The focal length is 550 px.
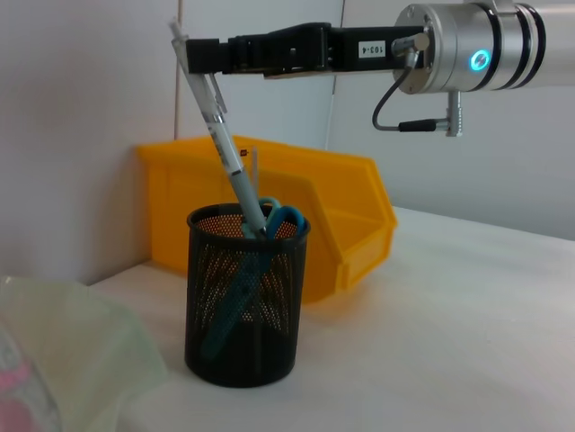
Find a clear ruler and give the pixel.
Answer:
(255, 175)

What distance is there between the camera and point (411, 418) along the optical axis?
343 mm

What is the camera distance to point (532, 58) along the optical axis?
0.34 m

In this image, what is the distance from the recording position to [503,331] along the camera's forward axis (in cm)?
47.2

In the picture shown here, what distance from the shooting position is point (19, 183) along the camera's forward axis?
0.41 metres

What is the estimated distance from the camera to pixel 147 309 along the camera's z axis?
0.46m

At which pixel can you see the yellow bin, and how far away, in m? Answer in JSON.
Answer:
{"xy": [346, 220], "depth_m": 0.560}

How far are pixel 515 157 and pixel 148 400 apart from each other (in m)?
0.67

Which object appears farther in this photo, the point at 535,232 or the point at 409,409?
the point at 535,232

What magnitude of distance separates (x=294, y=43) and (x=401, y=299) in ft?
0.95

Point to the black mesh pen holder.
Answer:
(247, 310)

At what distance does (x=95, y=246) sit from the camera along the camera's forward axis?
495mm

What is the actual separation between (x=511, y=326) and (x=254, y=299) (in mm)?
262

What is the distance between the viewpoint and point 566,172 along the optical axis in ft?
2.58

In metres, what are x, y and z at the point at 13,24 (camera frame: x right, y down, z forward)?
(-0.188, -0.136, 0.387)

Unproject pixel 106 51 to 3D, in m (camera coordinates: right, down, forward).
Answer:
(-0.146, -0.139, 0.460)

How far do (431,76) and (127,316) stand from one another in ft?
0.76

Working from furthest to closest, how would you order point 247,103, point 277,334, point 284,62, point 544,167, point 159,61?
point 544,167, point 247,103, point 159,61, point 277,334, point 284,62

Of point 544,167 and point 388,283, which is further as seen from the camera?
point 544,167

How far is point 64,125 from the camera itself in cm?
43.8
